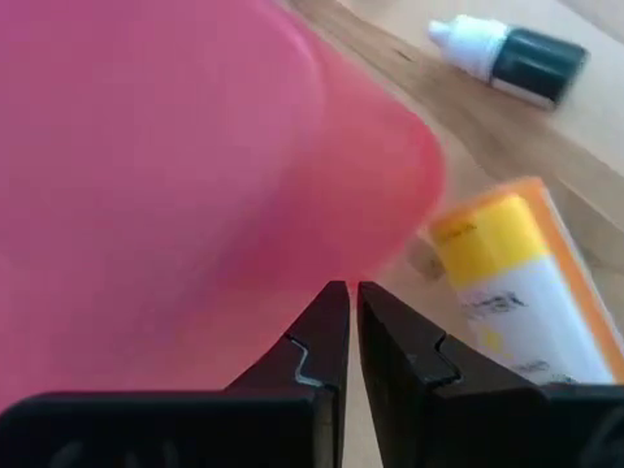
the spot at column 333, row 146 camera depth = 0.15 m
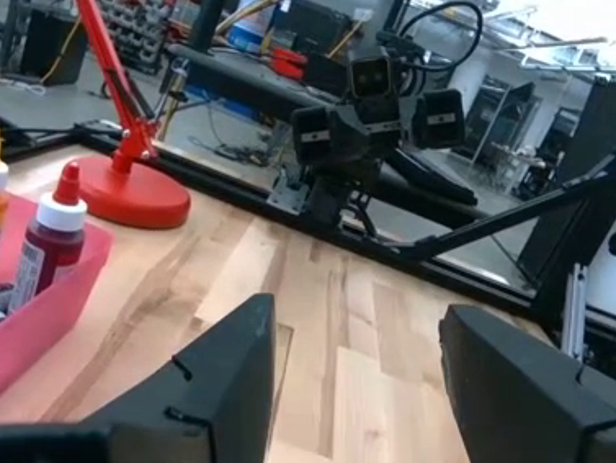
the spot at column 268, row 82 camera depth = 0.79 m
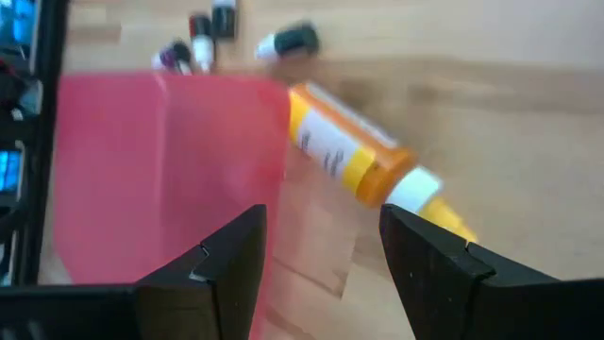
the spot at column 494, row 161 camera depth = 0.14 m
